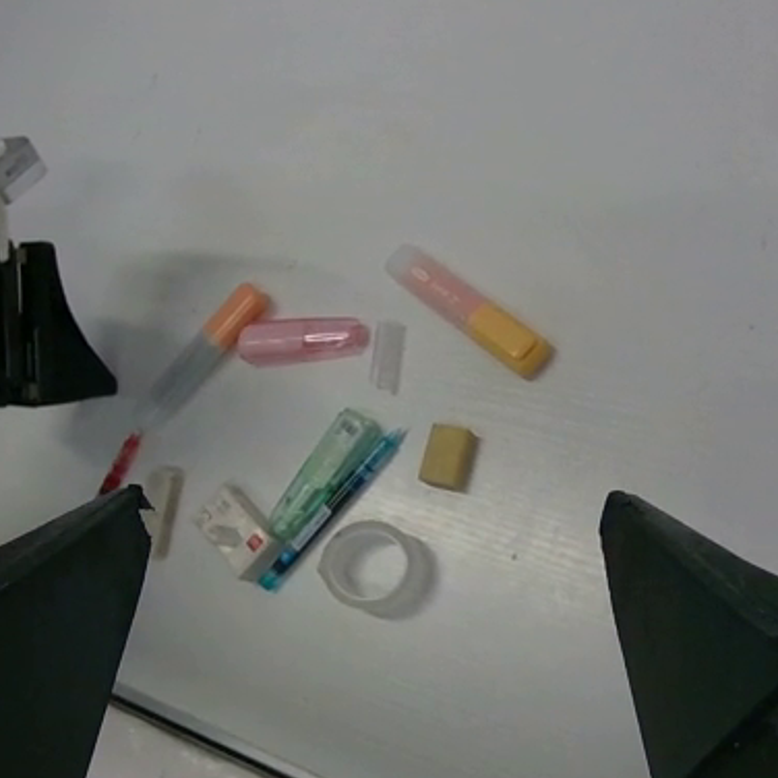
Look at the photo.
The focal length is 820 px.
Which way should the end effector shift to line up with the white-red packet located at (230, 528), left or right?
Left.
